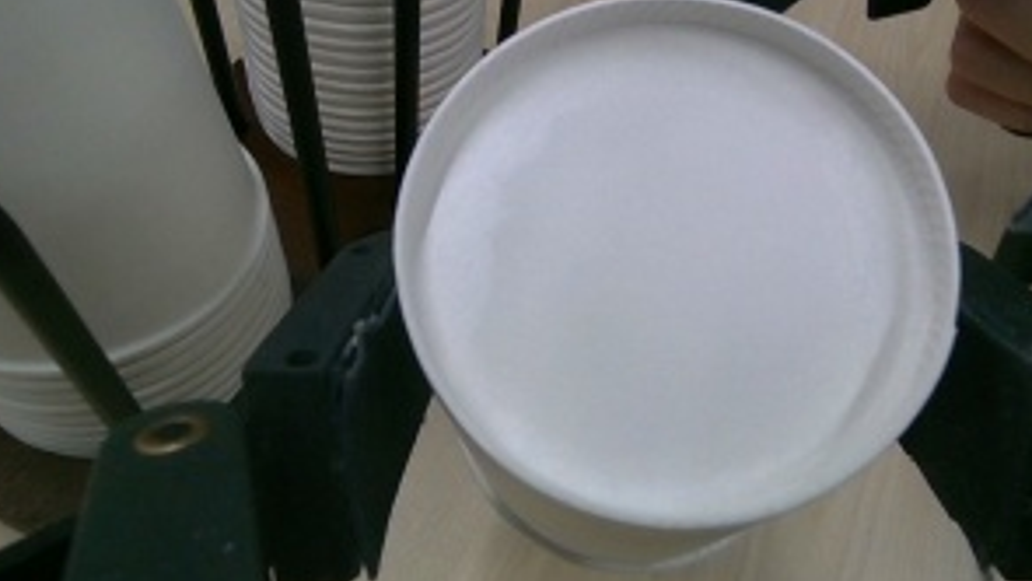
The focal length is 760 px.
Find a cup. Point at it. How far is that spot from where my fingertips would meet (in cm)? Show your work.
Where the fingertips would meet: at (642, 281), depth: about 11.4 cm
Cup: at (676, 246), depth: about 7.7 cm
Ahead = object depth - fingertip depth = 7.7 - 11.4 = -3.7 cm
Right of the fingertips: about 0.0 cm
Down from the fingertips: about -0.6 cm
Distance = sqrt(ahead^2 + right^2 + down^2) = sqrt((-3.7)^2 + 0.0^2 + (-0.6)^2) = 3.7 cm
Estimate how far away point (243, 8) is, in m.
0.209
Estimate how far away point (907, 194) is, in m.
0.078
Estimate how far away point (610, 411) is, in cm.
7.2
